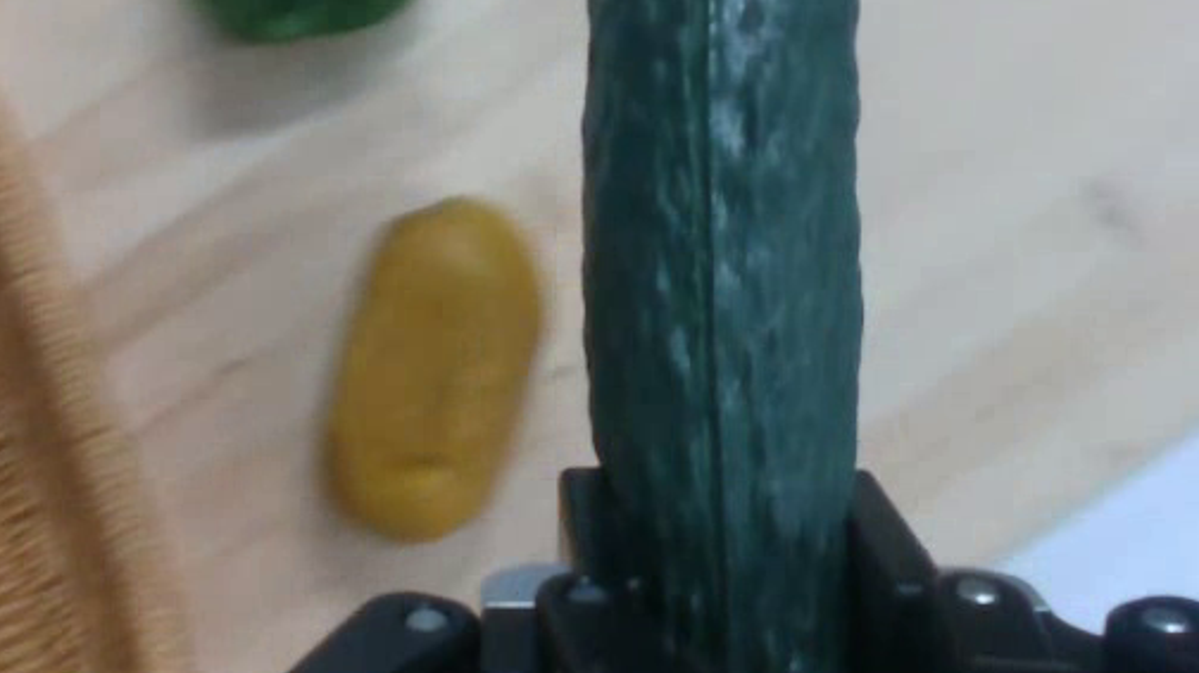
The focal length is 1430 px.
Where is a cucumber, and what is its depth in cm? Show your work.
Position in the image: (722, 277)
Endpoints: (586, 244), (857, 244)
Size in the image = 857 - 586 = 271 px
Real size ≈ 3.0 cm
Distance = focal length × real size / size in the image = 1430 × 3.0 / 271 = 15.8 cm
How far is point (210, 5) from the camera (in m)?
0.422
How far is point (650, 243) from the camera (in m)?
0.153
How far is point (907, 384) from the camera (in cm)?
40.1
